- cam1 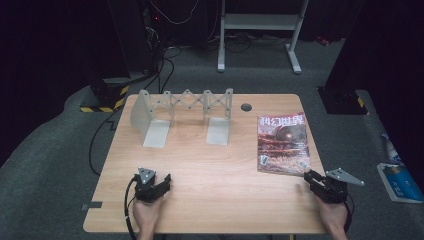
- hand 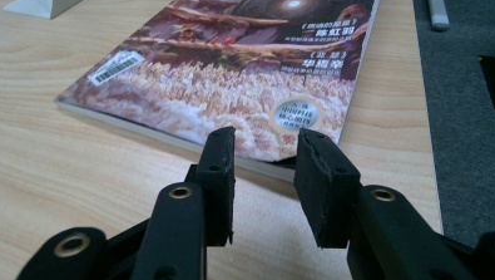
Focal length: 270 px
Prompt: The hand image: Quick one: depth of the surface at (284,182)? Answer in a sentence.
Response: Looking through the camera, the surface at (284,182) is about 139 mm away.

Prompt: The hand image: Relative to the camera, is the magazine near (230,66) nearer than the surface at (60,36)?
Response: yes

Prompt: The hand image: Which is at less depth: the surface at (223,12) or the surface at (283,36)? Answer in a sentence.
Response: When the surface at (223,12) and the surface at (283,36) are compared by distance to the camera, the closer is the surface at (283,36).

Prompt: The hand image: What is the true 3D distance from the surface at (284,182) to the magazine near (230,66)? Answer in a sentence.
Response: Going straight from the surface at (284,182) to the magazine near (230,66) covers 90 mm.

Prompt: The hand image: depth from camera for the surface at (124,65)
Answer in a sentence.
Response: The camera is separated from the surface at (124,65) by 199 mm.

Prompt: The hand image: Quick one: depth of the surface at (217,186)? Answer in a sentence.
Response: Judging by eye, the surface at (217,186) is 75 mm from the camera.

